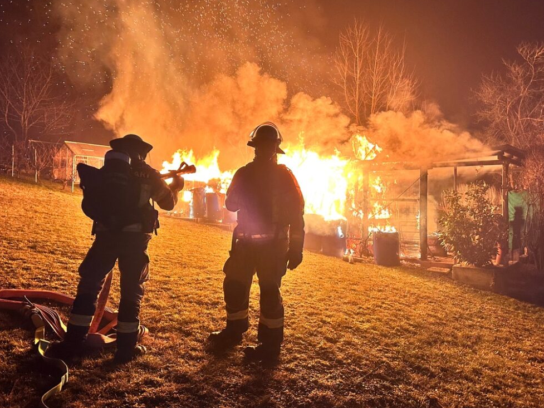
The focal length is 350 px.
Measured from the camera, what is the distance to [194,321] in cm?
477

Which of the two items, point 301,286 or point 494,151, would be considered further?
point 494,151

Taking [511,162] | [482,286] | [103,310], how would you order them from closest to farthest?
[103,310], [482,286], [511,162]

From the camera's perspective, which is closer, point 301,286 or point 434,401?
point 434,401

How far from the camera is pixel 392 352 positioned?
4510mm

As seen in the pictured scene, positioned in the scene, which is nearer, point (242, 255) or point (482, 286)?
point (242, 255)

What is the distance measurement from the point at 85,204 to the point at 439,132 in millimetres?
11821

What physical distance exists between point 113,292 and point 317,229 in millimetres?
8944

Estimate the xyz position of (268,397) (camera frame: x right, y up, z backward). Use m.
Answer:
(-0.03, -1.69, -3.14)

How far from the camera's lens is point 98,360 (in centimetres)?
338

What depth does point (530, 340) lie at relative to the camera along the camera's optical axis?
561 centimetres

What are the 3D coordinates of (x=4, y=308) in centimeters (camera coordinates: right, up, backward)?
(-312, -122, -412)

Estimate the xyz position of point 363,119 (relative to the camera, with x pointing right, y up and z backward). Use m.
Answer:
(5.30, 4.92, -20.41)

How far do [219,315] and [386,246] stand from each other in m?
7.98

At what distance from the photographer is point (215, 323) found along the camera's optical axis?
4.76 meters

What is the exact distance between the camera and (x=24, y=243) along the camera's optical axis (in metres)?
7.88

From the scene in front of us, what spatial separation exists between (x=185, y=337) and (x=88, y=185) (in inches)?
82.1

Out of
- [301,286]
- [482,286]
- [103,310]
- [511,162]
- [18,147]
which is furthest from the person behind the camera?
[18,147]

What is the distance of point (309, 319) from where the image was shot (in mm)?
5436

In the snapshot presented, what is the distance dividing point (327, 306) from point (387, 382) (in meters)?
2.58

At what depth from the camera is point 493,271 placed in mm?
9361

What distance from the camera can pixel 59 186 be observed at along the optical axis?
75.2 ft

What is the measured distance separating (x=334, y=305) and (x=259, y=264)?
2924 millimetres
